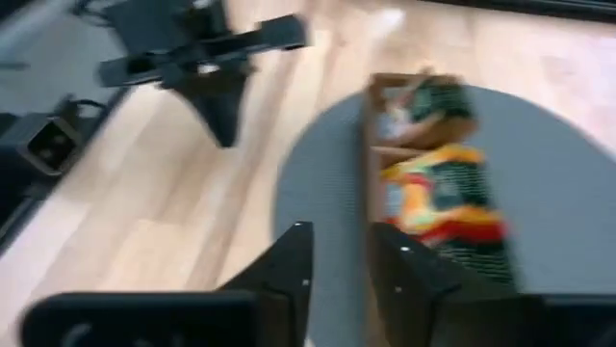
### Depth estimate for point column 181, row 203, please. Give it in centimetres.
29.1 cm.

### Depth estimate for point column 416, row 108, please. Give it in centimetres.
27.1 cm.

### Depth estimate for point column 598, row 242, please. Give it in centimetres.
27.6 cm.

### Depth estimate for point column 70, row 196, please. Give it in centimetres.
29.3 cm.

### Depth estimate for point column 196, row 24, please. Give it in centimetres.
23.8 cm.

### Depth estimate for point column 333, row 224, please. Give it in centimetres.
28.3 cm.

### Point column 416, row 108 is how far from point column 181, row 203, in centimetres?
22.7 cm.

